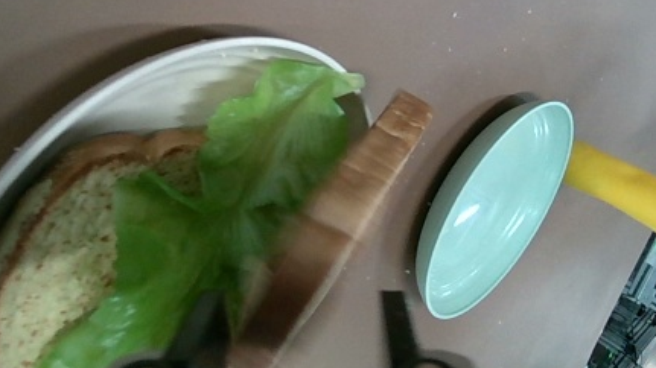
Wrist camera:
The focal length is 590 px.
**Question:** the move, not forward, that aims the claw at the top slice at column 337, row 216?
**Answer:** Right by 0.9 cm, up by 2.8 cm.

**Question:** By how much should the gripper move forward to bring its tips level with the green lettuce leaf?
**Answer:** Roughly 7.5 cm.

**Question:** How far in front of the end effector tip, along its axis, is the top slice at column 337, row 216?
**Answer:** Roughly 0.9 cm.

**Question:** Is the bottom bread slice at column 54, row 237 less than 20 cm away from the gripper tips or not? (Y/N)
**Answer:** Y.

